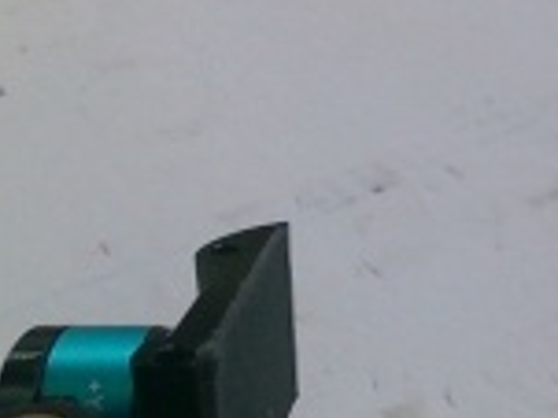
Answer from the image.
1. Depth to the surface at 478,9, please. Report lengths in cm. Tell me briefly.
Maybe 41 cm.
2. Which of the surface at 53,305 and the surface at 72,57 is the camera farther from? Tell me briefly.
The farther one is the surface at 72,57.
3. Depth of the surface at 478,260 from the viewer, in cm? Tell me briefly.
Roughly 26 cm from the viewpoint.
4. Estimate depth: the surface at 448,20. Report lengths in cm. Tell me briefly.
Roughly 40 cm from the viewpoint.
5. The surface at 216,353 is how far from the camera, in cm? Tell me briefly.
The camera is 8 cm from the surface at 216,353.
